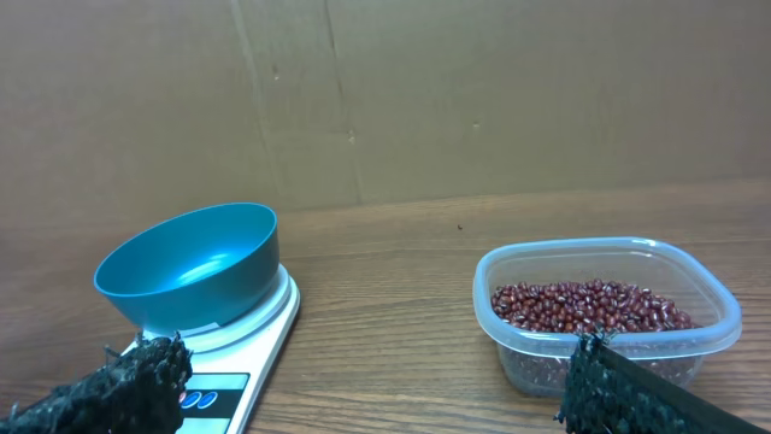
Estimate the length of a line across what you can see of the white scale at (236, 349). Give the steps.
Actual size ≈ 7.6 cm
Opposite edges: (191, 331), (270, 367)
Size in pixels = √((270 − 191)² + (367 − 331)²) = 87 px
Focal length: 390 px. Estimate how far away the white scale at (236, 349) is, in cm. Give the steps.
Depth = focal length × actual size / size in pixels = 390 × 7.6 / 87 = 34.1 cm
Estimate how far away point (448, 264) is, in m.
0.46
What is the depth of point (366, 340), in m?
0.36
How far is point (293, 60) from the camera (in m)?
0.58
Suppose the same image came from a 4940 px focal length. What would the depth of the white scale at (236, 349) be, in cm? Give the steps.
Depth = focal length × actual size / size in pixels = 4940 × 7.6 / 87 = 431.5 cm
